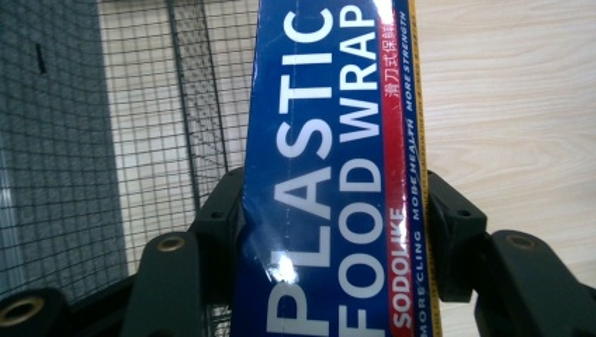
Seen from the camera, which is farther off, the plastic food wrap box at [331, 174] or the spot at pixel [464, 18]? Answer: the spot at pixel [464, 18]
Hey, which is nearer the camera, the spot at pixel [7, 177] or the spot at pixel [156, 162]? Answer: the spot at pixel [156, 162]
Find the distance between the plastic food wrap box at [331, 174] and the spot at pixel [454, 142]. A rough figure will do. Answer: 0.33 m
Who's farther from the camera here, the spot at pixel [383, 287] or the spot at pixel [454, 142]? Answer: the spot at pixel [454, 142]
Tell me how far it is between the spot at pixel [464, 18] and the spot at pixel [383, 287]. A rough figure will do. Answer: 0.41 m
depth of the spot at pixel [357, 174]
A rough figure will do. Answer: 0.08 m
